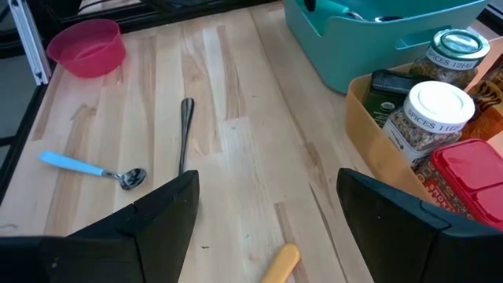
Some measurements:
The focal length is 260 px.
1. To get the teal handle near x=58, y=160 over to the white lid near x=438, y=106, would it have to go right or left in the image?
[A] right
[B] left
A
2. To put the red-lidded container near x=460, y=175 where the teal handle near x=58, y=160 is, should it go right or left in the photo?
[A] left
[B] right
A
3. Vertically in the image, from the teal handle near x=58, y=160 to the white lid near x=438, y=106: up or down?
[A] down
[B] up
B
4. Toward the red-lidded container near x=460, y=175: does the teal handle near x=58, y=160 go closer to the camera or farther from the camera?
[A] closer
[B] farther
A
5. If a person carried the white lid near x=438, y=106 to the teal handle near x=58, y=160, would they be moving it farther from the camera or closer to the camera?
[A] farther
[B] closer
A
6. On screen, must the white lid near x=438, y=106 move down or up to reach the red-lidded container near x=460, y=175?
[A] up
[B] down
B
